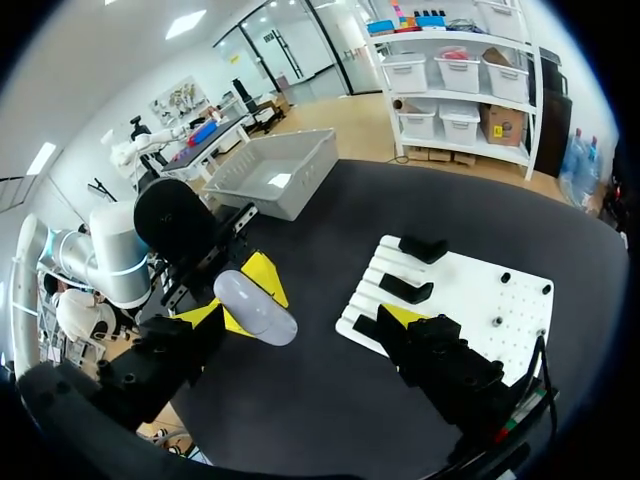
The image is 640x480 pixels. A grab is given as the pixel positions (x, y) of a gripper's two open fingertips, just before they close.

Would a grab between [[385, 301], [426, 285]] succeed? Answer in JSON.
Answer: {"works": false, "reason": "slips"}

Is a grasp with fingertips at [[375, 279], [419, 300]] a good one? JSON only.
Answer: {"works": false, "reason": "finger_hits_object"}

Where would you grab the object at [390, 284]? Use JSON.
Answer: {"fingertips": [[398, 308], [411, 277]]}

